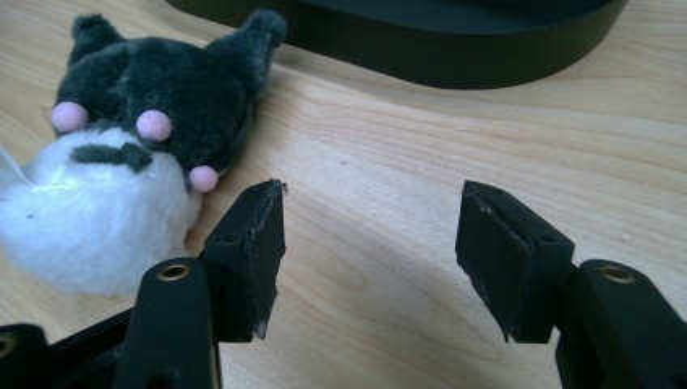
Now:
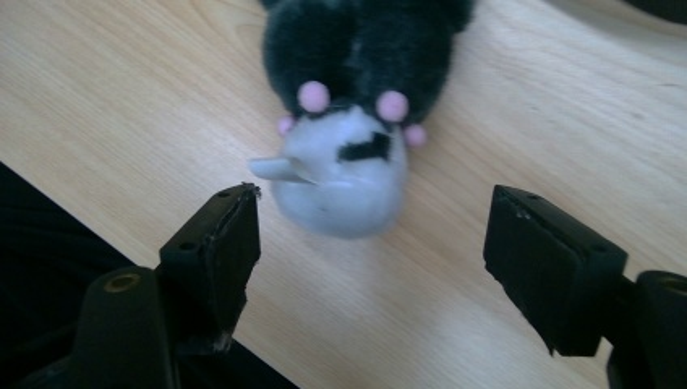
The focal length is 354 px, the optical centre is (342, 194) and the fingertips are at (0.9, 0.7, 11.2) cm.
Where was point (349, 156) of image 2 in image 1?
[82, 158]
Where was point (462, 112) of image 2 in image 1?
[277, 173]
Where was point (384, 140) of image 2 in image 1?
[141, 154]
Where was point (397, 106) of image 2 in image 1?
[155, 121]
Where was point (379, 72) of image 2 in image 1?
[142, 95]
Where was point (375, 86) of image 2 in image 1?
[137, 108]
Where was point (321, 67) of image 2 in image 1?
[86, 95]
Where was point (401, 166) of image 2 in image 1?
[165, 189]
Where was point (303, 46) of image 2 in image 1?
[75, 80]
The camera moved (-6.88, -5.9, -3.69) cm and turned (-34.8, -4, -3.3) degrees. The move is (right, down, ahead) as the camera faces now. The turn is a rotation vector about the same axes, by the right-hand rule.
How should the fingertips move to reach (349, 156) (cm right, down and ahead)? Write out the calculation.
In image 1: (82, 158)
Lens distortion: small
Without the rotation = (82, 158) rotated by (34.8, 4, 3.3) degrees = (55, -120)
Disparity in x = 55 − 349 = -294 px
Pixels from centre = 55 − 342 = -287 px
Depth = (focal length × move right − pixels from centre × move ahead) ÷ disparity = (354 × (-6.88) − (-287) × (-3.69)) ÷ (-294) = (-2435.52 − 1059.03) ÷ (-294) = -3494.55 ÷ (-294) = 11.9 cm
Right of the camera = (x − centre x) × depth ÷ focal length = (349 − 342) × 11.9 ÷ 354 = 0.2 cm
Down from the camera = (y − centre y) × depth ÷ focal length = (156 − 194) × 11.9 ÷ 354 = -1.3 cm
From the fingertips = (right, down, depth) − fingertips = (0.2, -1.3, 11.9) − (0.9, 0.7, 11.2) = (-0.7, -2.0, 0.7) cm
Between the fingers? maybe
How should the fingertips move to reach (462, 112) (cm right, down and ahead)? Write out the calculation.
In image 1: (277, 173)
Lens distortion: small
Without the rotation = (277, 173) rotated by (34.8, 4, 3.3) degrees = (298, -87)
Disparity in y = -87 − 112 = -199 px
Pixels from centre = -87 − 194 = -281 px
Depth = (focal length × move down − pixels from centre × move ahead) ÷ disparity = (354 × (-5.9) − (-281) × (-3.69)) ÷ (-199) = (-2088.6 − 1036.89) ÷ (-199) = -3125.49 ÷ (-199) = 15.7 cm
Right of the camera = (x − centre x) × depth ÷ focal length = (462 − 342) × 15.7 ÷ 354 = 5.3 cm
Down from the camera = (y − centre y) × depth ÷ focal length = (112 − 194) × 15.7 ÷ 354 = -3.6 cm
From the fingertips = (right, down, depth) − fingertips = (5.3, -3.6, 15.7) − (0.9, 0.7, 11.2) = (4.4, -4.3, 4.5) cm
Between the fingers? no
